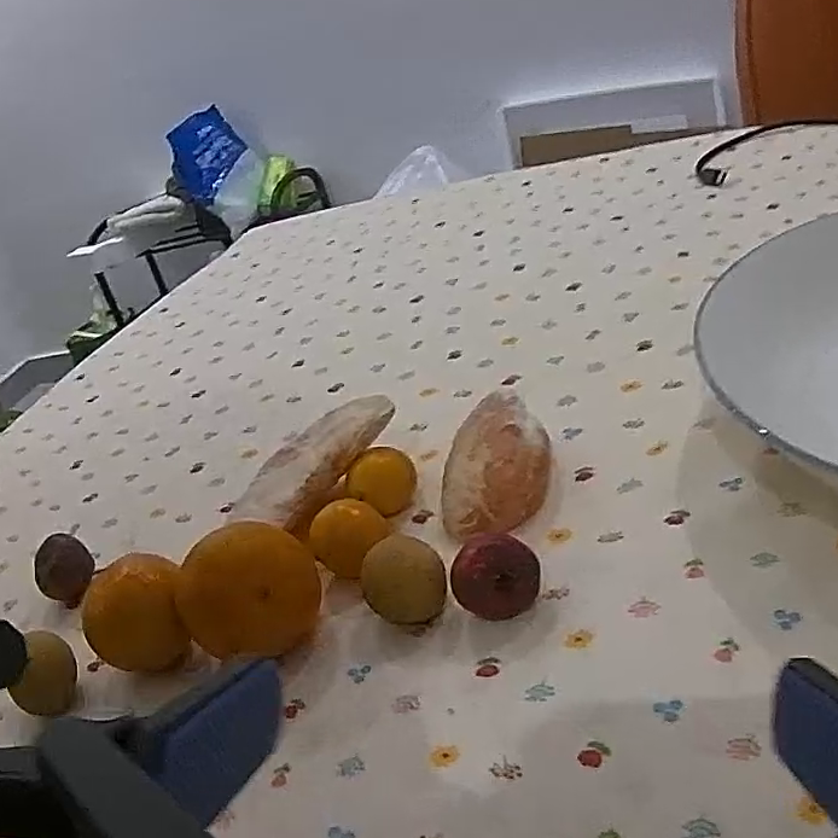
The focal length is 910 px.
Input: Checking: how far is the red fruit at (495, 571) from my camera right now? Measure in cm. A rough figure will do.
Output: 24
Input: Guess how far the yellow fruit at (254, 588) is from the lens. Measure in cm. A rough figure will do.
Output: 25
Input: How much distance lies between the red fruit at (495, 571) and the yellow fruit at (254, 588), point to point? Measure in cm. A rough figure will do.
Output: 7
